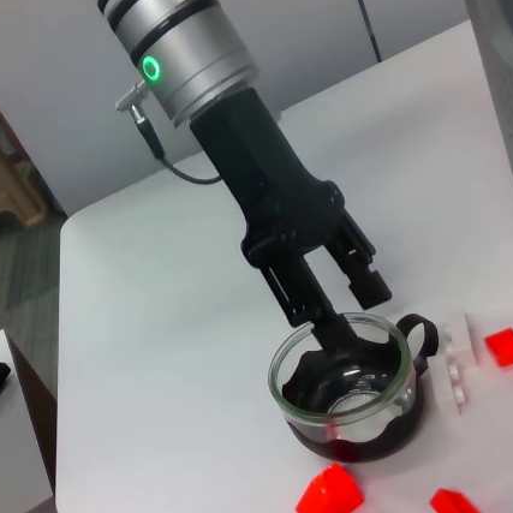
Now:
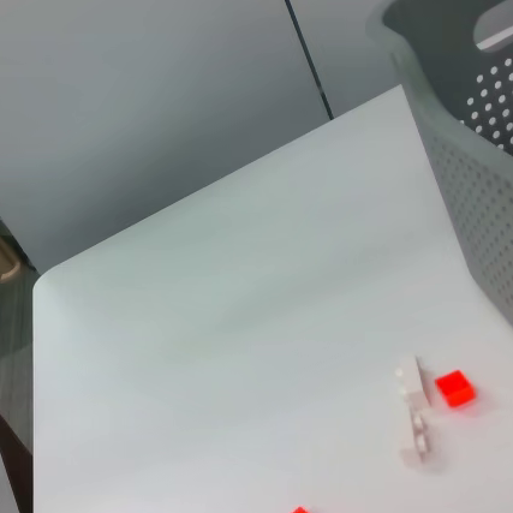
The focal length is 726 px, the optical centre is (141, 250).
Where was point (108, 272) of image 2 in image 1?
[138, 216]
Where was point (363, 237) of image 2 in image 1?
[410, 186]
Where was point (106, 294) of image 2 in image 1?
[135, 239]
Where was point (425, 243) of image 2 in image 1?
[478, 194]
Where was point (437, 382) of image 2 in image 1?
[487, 340]
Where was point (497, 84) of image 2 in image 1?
out of view
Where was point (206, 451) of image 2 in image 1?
[234, 401]
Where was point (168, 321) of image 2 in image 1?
[199, 268]
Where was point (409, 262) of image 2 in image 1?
[459, 214]
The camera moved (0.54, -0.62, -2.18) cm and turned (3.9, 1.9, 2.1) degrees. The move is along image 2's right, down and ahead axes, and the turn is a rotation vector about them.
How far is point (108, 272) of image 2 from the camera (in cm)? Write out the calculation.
Match in image 1: (138, 216)
Lens distortion: small
With the camera's turn undone = (138, 216) rotated by (-3.9, -1.9, -2.1) degrees = (114, 266)
Shift in x = 114 − 108 = 6 px, too small to triangulate
Depth by eye ≈ 74.0 cm
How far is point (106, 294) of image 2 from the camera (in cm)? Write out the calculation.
Match in image 1: (135, 239)
Lens distortion: small
With the camera's turn undone = (135, 239) rotated by (-3.9, -1.9, -2.1) degrees = (111, 289)
Shift in x = 111 − 106 = 5 px, too small to triangulate
Depth by eye ≈ 70.5 cm
